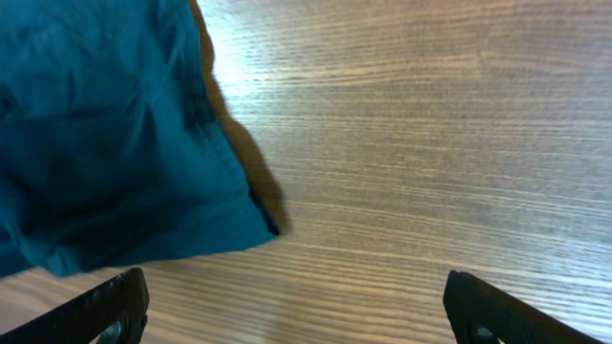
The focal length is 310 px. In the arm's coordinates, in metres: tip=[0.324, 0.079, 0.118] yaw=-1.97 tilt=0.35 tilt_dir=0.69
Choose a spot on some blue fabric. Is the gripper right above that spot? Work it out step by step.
Blue fabric: pixel (126, 191)
Where the gripper would land: (361, 175)
Offset right in the image ≈ -0.210 m
Offset up in the image ≈ -0.033 m
Image right, in the arm's axes = (cos(yaw), sin(yaw)) = (cos(-1.97), sin(-1.97)) = (-0.389, -0.921)
Image up, in the arm's axes = (-sin(yaw), cos(yaw)) = (0.921, -0.389)
Move = offset right × image right + offset up × image up = -0.210 × (-0.389, -0.921) + (-0.033) × (0.921, -0.389) = (0.051, 0.206) m
New position = tip + move = (0.324, 0.079) + (0.051, 0.206) = (0.375, 0.285) m
Length of the move = √(0.051² + 0.206²) = 0.212 m
Lined up (within 0.02 m)? 0.212 ≥ 0.02, so no
